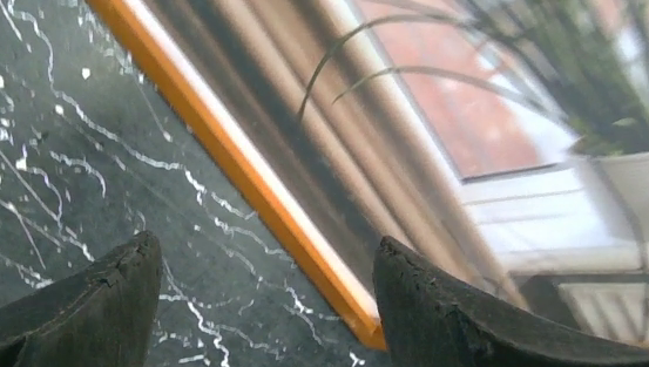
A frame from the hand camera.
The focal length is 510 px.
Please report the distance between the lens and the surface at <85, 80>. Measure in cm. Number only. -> 28.8
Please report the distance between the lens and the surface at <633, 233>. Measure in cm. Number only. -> 21.1
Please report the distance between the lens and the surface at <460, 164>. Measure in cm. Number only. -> 23.5
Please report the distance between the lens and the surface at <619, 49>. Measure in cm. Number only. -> 17.1
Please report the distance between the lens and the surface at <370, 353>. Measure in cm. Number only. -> 40.1
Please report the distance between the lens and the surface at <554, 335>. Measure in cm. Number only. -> 7.8
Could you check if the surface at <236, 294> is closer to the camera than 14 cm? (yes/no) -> no
